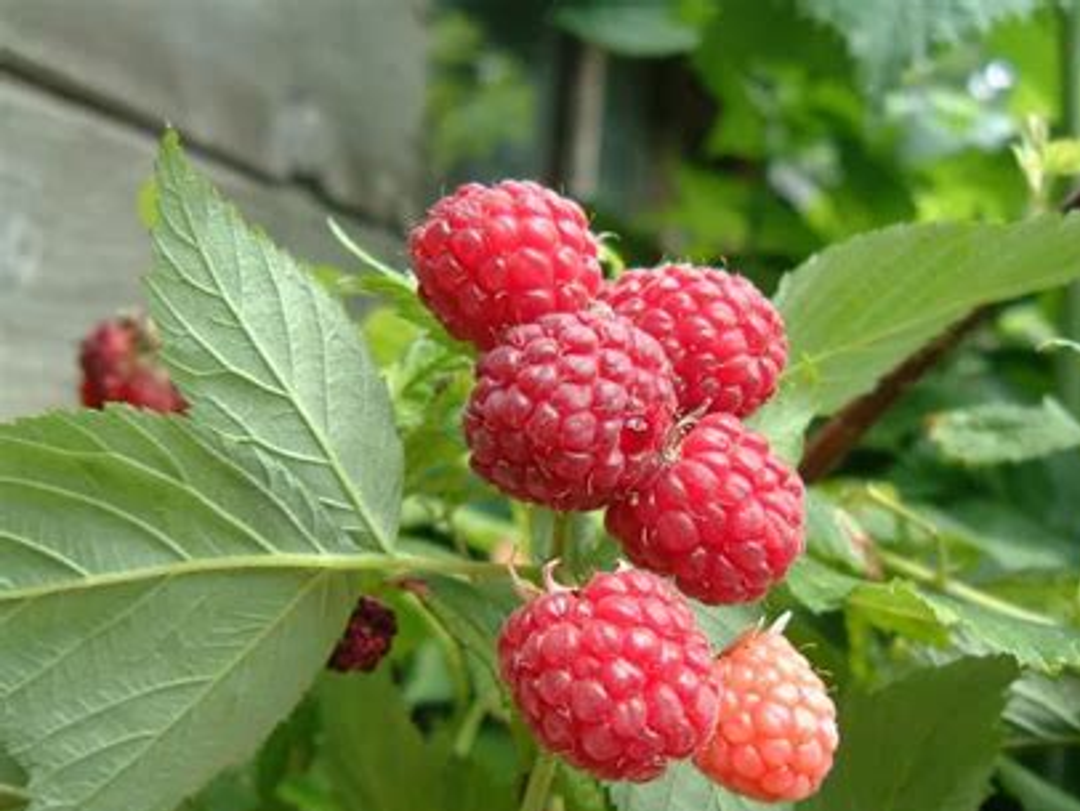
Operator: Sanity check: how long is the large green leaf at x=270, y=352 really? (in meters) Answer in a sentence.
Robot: Taking its longest dimension, the large green leaf at x=270, y=352 measures about 0.045 meters.
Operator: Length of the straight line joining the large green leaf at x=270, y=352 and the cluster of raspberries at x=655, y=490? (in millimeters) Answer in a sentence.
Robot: The distance from the large green leaf at x=270, y=352 to the cluster of raspberries at x=655, y=490 is 42 millimeters.
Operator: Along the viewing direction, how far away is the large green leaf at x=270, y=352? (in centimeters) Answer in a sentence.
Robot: From the lens, the large green leaf at x=270, y=352 is about 23.8 centimeters away.
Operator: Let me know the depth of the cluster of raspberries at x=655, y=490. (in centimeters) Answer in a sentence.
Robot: In this image, the depth of the cluster of raspberries at x=655, y=490 is roughly 22.7 centimeters.
